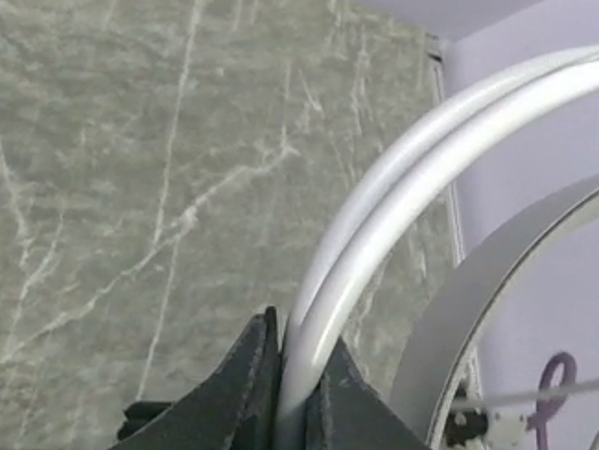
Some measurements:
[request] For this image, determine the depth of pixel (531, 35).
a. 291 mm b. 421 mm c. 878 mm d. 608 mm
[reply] c
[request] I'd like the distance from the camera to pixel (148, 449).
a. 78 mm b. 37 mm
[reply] a
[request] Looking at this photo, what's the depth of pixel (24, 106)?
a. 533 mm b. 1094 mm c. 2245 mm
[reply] a
